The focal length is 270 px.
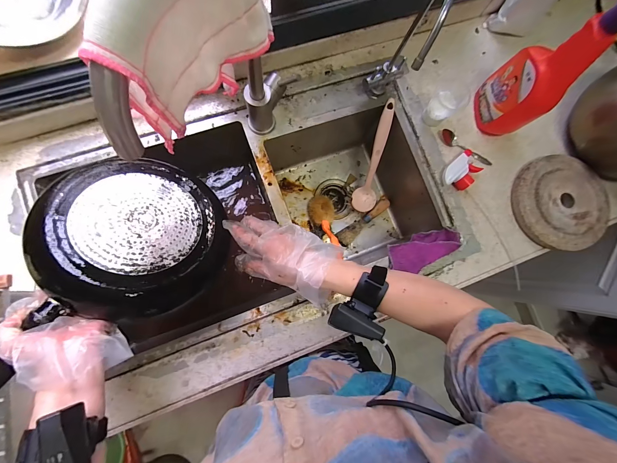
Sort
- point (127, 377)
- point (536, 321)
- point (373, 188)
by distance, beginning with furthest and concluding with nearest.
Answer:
point (536, 321) > point (373, 188) > point (127, 377)

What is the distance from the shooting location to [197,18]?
0.21 metres

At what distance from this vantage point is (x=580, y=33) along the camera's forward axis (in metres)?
0.41

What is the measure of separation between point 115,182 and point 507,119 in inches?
28.32

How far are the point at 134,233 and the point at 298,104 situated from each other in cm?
39.7

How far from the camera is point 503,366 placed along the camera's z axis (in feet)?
0.78

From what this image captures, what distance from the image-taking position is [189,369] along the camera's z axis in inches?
18.70

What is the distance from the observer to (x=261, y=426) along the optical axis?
0.981 feet

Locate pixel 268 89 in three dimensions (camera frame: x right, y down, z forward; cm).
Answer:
(-6.8, -23.9, 45.1)

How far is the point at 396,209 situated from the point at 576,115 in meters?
0.44

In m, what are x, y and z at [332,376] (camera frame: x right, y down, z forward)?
(0.036, 0.215, 0.397)

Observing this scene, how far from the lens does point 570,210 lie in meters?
0.59

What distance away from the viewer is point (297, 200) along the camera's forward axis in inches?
28.32

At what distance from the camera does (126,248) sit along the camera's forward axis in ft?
1.16

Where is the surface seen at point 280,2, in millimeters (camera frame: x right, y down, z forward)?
(-46, -371, 432)

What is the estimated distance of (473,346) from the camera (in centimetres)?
26.3

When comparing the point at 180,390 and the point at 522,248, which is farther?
the point at 522,248

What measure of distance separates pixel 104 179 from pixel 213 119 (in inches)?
9.35

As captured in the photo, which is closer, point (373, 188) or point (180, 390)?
point (180, 390)

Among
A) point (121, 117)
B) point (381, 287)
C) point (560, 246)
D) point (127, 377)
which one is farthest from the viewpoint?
point (560, 246)

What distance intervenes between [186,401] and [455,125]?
76.9 centimetres

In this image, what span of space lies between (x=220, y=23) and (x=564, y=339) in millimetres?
2143

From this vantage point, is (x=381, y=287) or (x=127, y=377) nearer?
(x=381, y=287)
